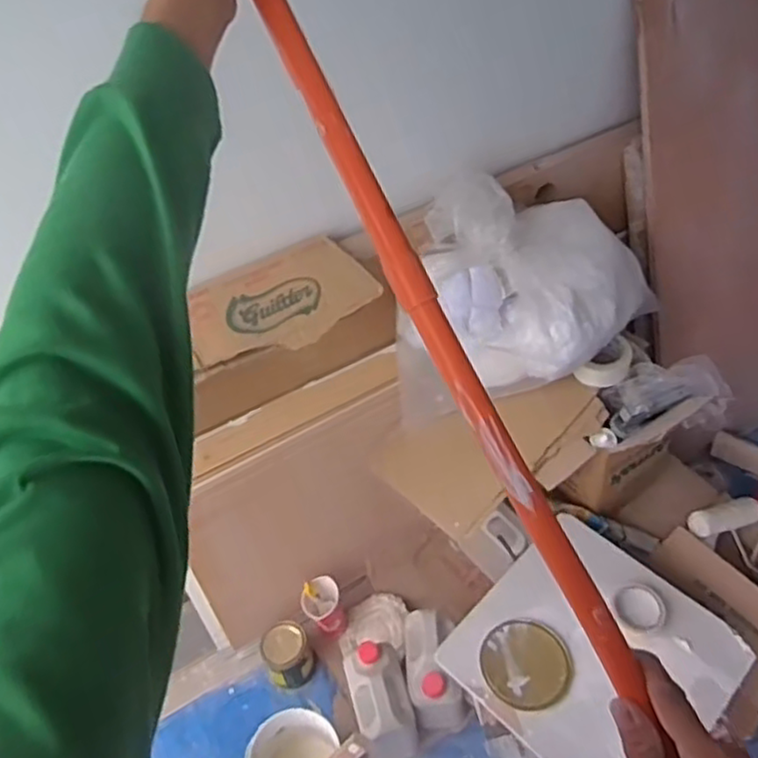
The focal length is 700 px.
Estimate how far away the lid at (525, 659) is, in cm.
123.2
